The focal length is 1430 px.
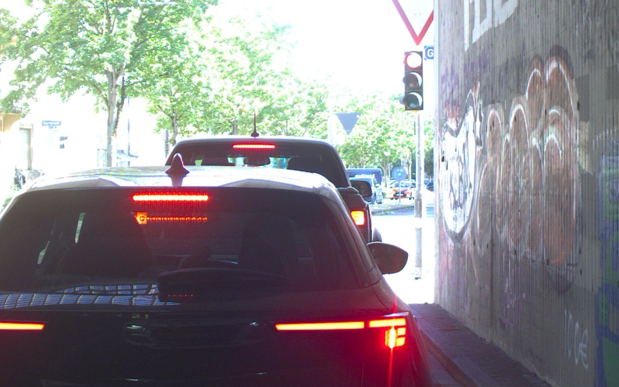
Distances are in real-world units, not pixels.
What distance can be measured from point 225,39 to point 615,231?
60.7m

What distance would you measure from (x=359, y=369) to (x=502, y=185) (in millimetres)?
7808

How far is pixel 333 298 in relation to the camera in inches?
177

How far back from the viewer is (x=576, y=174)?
355 inches

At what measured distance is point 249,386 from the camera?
4.36m

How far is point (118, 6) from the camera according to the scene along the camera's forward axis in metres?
56.6

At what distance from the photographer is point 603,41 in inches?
326

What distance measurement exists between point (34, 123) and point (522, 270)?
57.3m

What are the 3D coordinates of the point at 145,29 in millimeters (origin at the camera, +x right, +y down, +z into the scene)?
(-6240, -6199, 54399)

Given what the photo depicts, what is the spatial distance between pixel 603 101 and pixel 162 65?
2076 inches

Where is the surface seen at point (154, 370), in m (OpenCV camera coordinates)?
(-0.45, 0.52, 4.19)

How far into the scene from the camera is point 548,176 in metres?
9.99

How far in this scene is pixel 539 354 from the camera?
10.3m

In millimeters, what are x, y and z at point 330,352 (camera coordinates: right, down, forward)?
(66, 494, 4479)

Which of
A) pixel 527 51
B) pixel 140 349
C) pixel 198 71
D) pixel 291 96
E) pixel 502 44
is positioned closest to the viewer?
pixel 140 349

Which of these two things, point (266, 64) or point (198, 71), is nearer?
point (198, 71)

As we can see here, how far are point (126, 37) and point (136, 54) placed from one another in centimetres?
246

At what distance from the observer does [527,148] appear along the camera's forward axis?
35.4 feet

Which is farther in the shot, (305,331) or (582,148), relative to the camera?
(582,148)

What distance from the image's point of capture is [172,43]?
5845 centimetres

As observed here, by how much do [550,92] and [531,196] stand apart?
1070mm

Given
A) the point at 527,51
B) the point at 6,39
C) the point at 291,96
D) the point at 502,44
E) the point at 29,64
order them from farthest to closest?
the point at 291,96 → the point at 29,64 → the point at 6,39 → the point at 502,44 → the point at 527,51

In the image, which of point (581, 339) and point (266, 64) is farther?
point (266, 64)
